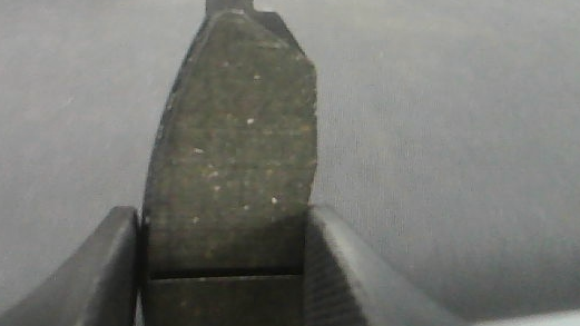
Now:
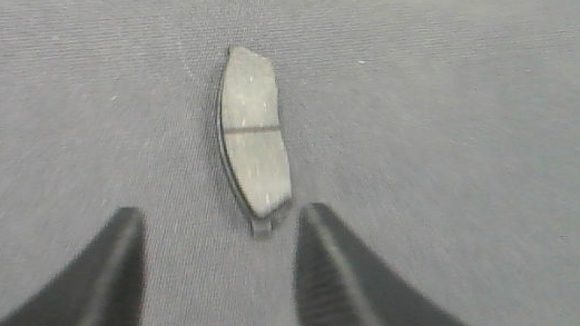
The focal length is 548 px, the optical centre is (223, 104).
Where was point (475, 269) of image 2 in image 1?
[472, 146]
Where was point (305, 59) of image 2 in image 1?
[347, 52]
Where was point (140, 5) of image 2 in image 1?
hidden
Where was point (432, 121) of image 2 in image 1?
[435, 79]
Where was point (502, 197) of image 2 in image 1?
[487, 114]
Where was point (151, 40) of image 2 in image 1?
hidden
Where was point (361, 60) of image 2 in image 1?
[384, 52]
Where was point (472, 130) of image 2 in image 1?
[463, 83]
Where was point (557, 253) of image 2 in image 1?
[529, 140]
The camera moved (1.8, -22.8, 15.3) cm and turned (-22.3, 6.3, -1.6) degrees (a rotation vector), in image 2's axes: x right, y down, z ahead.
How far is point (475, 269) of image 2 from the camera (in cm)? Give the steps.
Match in image 1: (472, 146)
Lens distortion: small
Corrected for the turn = (472, 146) rotated by (22.3, -6.3, 1.6) degrees = (413, -64)
Shift in y = -64 − 269 = -333 px
Pixels from centre = -64 − 104 = -168 px
Depth = (focal length × move down − pixels from centre × move ahead) / shift = (548 × (-22.8) − (-168) × 15.3) / (-333) = (-12494.4 − (-2570.4)) / (-333) = -9924 / (-333) = 29.8 cm
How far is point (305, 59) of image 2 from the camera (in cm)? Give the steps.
Match in image 1: (347, 52)
Lens distortion: small
Corrected for the turn = (347, 52) rotated by (22.3, -6.3, 1.6) degrees = (300, -177)
Shift in y = -177 − 59 = -236 px
Pixels from centre = -177 − 104 = -281 px
Depth = (focal length × move down − pixels from centre × move ahead) / shift = (548 × (-22.8) − (-281) × 15.3) / (-236) = (-12494.4 − (-4299.3)) / (-236) = -8195.1 / (-236) = 34.7 cm
